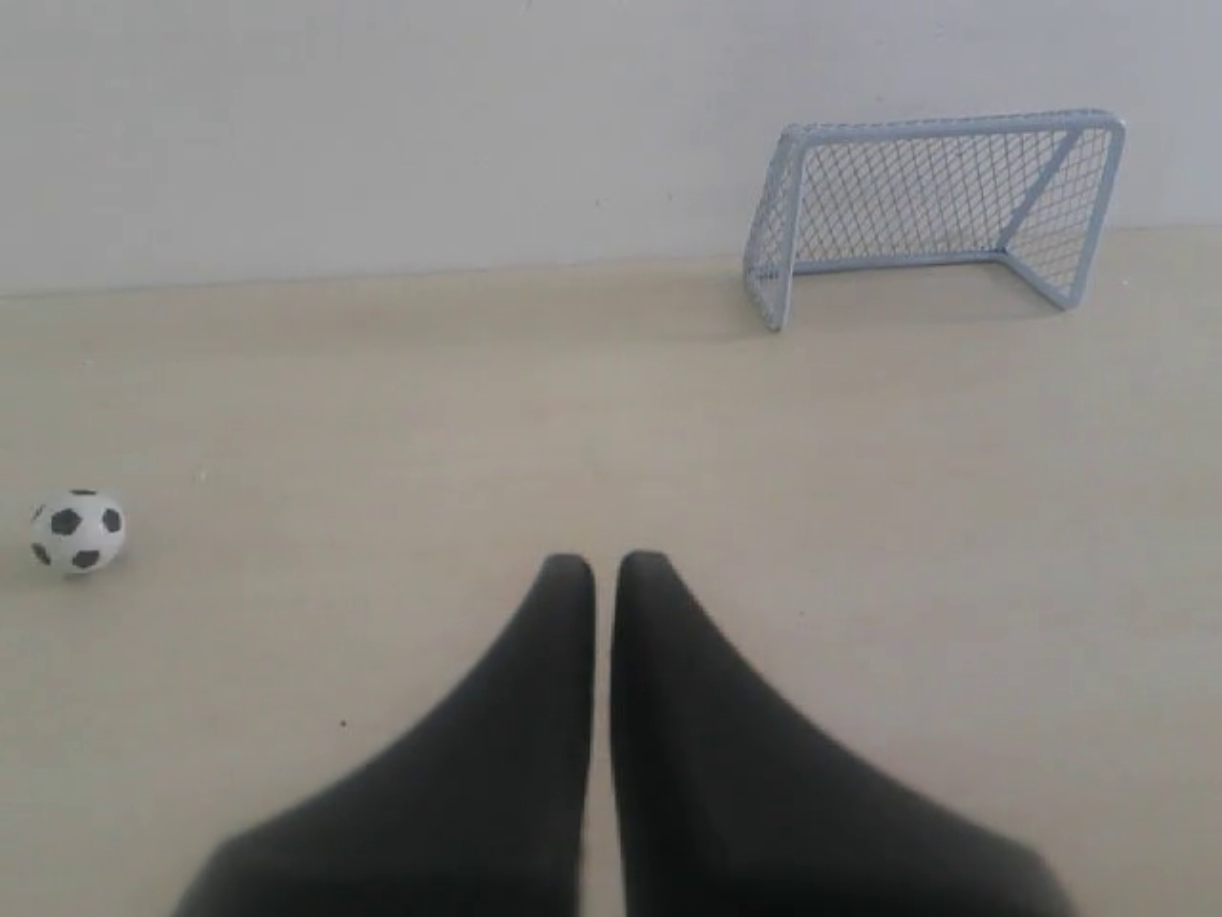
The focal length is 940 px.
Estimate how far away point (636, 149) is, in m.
0.660
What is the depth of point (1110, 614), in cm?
38.3
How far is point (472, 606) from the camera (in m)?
0.391
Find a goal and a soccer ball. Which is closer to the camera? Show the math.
Goal: pixel (936, 213), depth ~ 68.3 cm
Soccer ball: pixel (77, 533), depth ~ 40.8 cm
Compare the depths: 40.8 < 68.3
Closer to the camera: soccer ball
